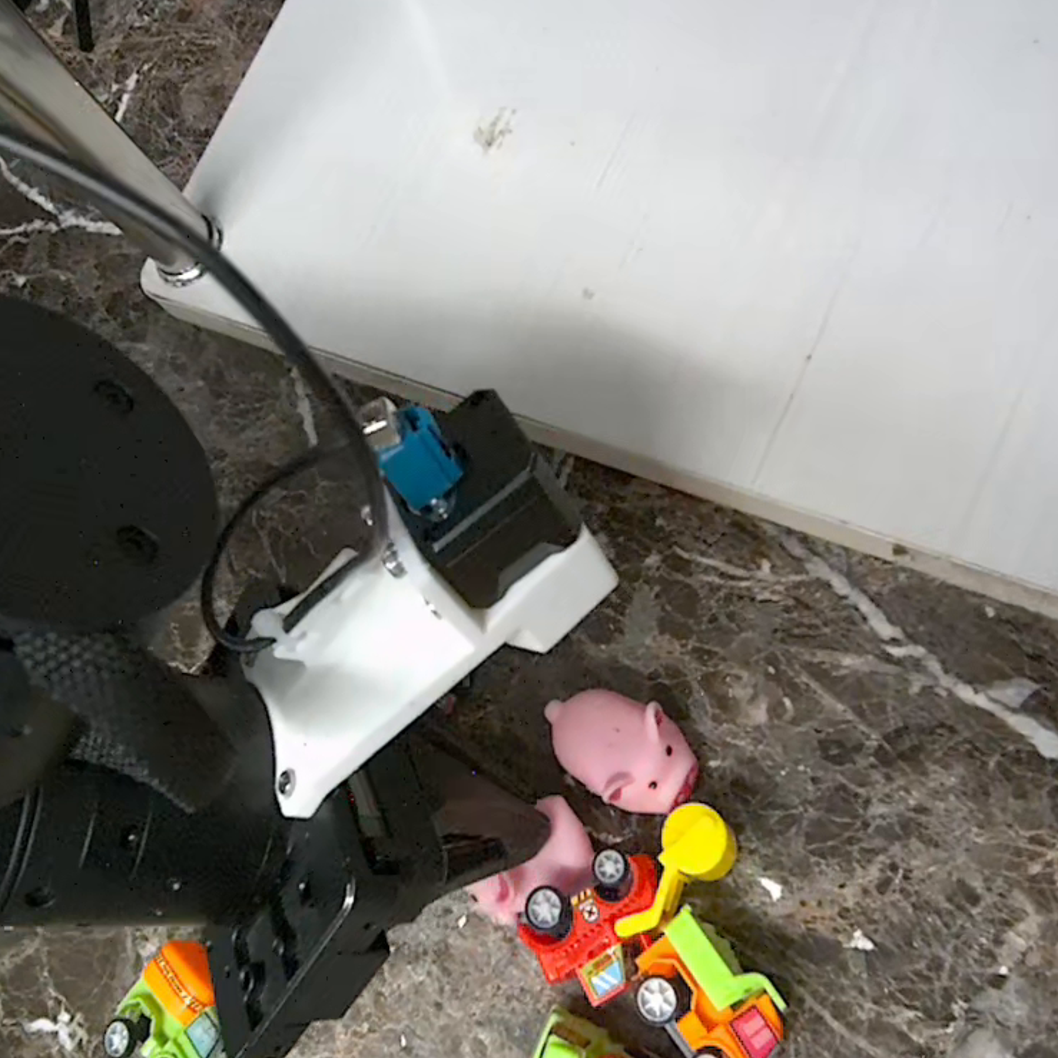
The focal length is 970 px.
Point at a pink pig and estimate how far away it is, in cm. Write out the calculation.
Pixel: (627, 758)
Endpoints: (552, 732), (697, 772)
Size in the image = √((697 - 552)² + (772 - 732)²) = 150 px
Real size ≈ 4.7 cm
Depth = focal length · real size / size in the image = 970 · 4.7 / 150 = 30.4 cm
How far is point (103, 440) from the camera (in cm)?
15.3
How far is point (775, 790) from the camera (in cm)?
30.7
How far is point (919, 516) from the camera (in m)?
0.25
